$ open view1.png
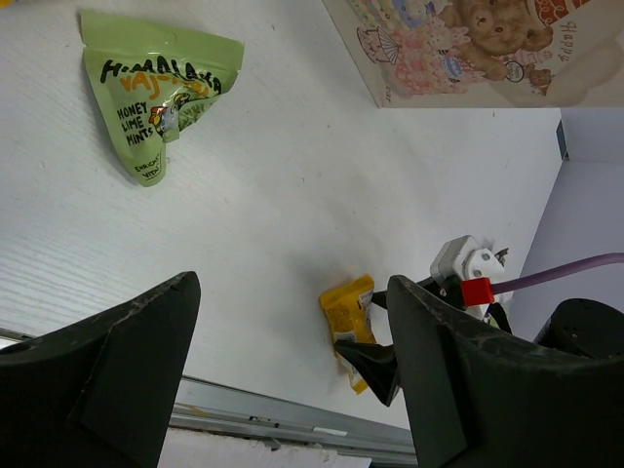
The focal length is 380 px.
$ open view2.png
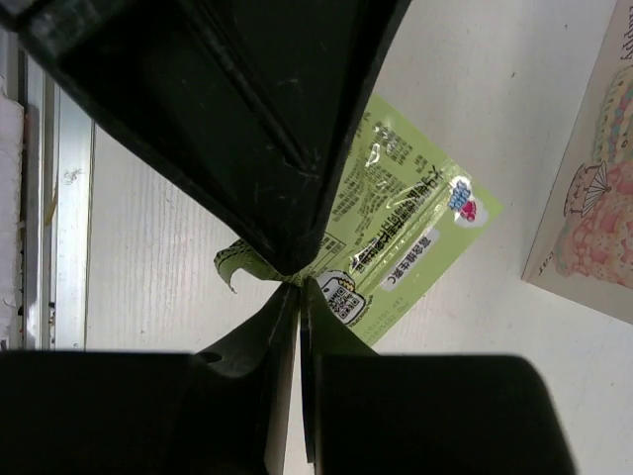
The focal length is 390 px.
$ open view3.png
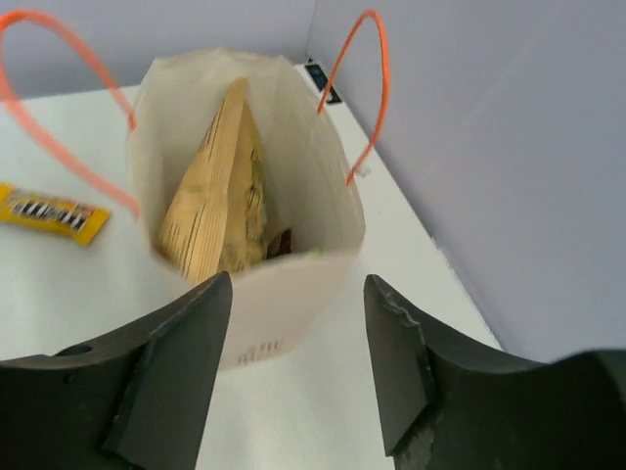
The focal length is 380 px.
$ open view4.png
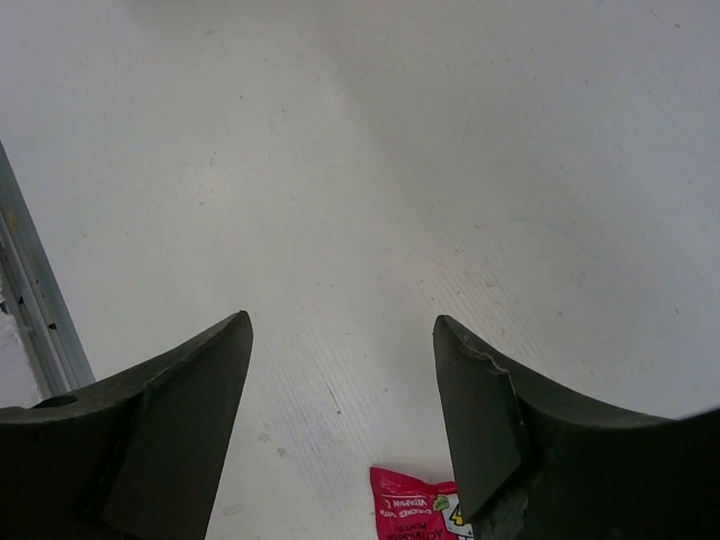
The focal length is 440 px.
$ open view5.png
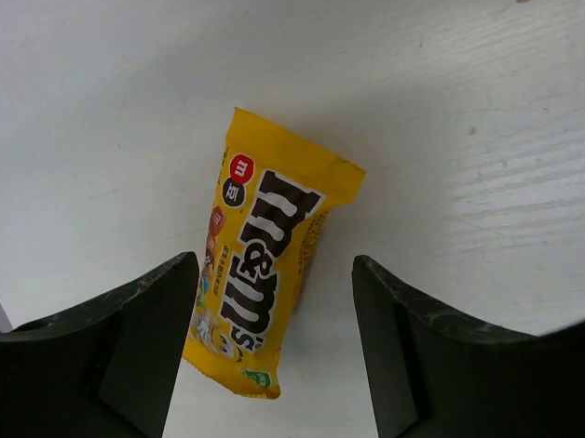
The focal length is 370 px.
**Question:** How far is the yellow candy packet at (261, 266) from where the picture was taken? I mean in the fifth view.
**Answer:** 0.148 metres

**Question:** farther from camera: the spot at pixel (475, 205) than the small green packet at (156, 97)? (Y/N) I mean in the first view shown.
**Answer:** Y

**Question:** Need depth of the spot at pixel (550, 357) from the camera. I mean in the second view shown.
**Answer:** 0.304 metres

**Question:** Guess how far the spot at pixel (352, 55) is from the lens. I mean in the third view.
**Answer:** 0.677 metres

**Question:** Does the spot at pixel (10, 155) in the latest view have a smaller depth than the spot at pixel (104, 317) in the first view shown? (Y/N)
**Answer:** N

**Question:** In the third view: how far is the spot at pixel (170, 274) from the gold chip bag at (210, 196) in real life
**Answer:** 0.092 metres

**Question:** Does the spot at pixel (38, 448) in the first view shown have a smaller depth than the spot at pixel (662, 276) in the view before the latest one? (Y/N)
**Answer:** Y

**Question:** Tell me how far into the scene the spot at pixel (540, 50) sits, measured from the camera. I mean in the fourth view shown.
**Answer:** 0.310 metres

